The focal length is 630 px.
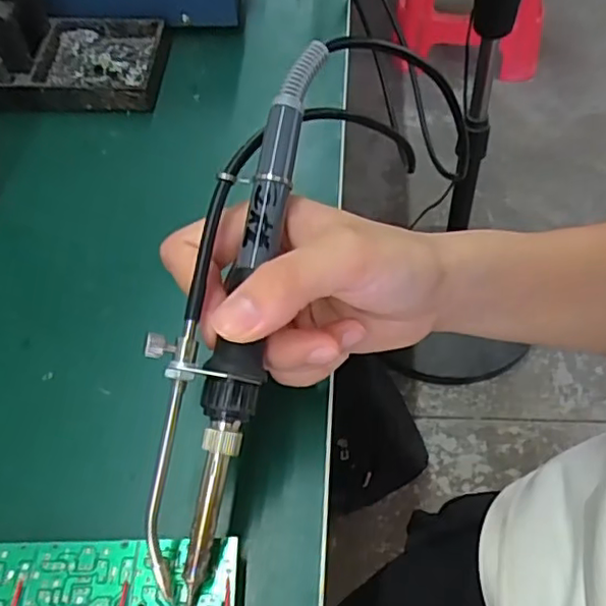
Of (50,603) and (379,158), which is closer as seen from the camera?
(50,603)

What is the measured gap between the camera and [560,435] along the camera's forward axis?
41.39 inches

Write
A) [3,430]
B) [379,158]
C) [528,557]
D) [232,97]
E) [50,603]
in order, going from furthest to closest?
[379,158] → [232,97] → [528,557] → [3,430] → [50,603]

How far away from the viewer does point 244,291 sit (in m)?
0.214

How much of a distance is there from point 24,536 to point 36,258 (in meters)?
0.144

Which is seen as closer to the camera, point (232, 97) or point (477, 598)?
point (477, 598)

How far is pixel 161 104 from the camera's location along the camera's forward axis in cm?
39.8

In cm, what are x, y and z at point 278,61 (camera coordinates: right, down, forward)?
(-1.5, -15.9, 42.7)

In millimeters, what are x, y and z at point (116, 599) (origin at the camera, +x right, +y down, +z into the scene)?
(-63, 100, 215)

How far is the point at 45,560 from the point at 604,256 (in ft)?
0.931

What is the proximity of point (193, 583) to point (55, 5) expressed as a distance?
0.370m

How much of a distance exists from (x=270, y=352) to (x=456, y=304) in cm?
9.3

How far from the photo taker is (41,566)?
0.222 meters

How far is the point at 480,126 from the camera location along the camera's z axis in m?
0.890

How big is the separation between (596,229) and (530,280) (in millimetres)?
67

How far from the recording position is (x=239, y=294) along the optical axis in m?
0.214

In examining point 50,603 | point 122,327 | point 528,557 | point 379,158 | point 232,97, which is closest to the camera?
point 50,603

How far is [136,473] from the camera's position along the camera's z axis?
0.852 feet

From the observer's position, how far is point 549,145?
59.71 inches

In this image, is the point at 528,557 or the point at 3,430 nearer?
the point at 3,430

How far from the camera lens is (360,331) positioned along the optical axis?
0.818ft

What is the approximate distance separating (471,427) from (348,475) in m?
0.256

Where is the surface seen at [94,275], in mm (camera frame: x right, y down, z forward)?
(-103, -13, 324)
